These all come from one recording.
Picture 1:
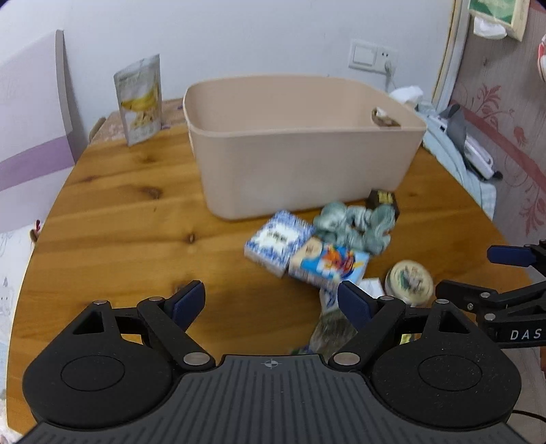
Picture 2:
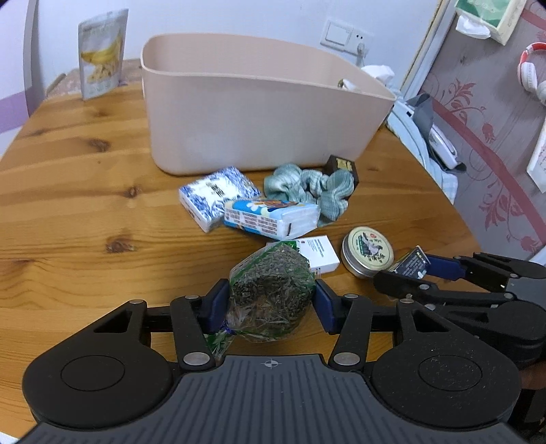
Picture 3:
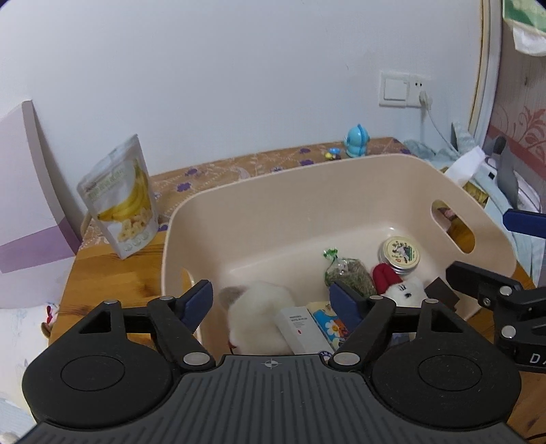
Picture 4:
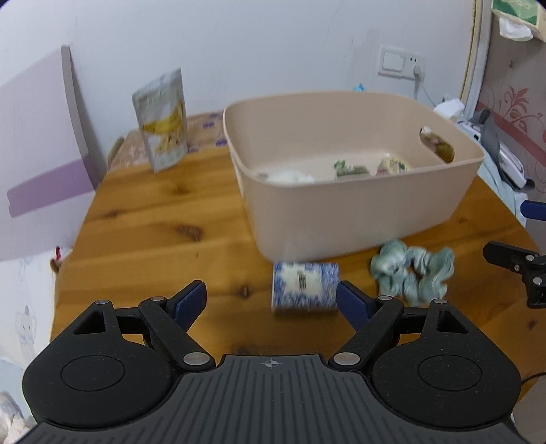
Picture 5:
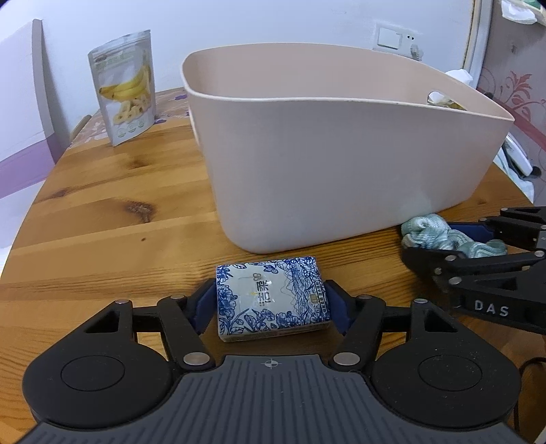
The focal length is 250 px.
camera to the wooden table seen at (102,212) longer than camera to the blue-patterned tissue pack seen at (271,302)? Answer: Yes.
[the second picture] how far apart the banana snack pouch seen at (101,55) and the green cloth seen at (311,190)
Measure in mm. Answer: 414 millimetres.
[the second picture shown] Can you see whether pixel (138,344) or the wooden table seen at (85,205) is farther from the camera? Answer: The wooden table seen at (85,205).
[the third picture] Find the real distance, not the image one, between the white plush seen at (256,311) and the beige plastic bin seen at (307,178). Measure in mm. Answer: 148 millimetres.
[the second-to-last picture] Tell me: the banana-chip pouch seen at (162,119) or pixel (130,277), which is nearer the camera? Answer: Pixel (130,277).
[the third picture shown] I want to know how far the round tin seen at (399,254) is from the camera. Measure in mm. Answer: 285 millimetres.
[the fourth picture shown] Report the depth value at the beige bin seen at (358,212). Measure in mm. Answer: 204 millimetres.
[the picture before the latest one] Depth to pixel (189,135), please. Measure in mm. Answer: 494 millimetres.
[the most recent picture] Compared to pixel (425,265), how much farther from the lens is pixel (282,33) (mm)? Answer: 295 millimetres.
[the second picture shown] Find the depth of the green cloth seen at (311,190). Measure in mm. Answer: 269 millimetres.
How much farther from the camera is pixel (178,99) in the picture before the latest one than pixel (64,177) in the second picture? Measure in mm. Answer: 163 millimetres.
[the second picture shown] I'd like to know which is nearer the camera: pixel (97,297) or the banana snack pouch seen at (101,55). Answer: Pixel (97,297).
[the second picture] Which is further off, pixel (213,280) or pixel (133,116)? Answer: Pixel (133,116).
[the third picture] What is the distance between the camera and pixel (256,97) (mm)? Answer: 469 millimetres.
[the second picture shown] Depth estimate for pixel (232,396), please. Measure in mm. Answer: 48 millimetres.
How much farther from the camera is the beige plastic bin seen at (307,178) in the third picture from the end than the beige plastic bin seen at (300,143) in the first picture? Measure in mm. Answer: 50 millimetres.
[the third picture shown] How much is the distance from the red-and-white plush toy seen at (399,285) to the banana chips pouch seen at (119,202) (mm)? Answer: 362 millimetres.
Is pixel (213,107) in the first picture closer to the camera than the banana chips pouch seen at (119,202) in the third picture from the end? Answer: No.
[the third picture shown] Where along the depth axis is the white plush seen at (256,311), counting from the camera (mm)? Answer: 219 millimetres.
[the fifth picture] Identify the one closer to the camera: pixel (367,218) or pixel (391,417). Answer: Pixel (391,417).
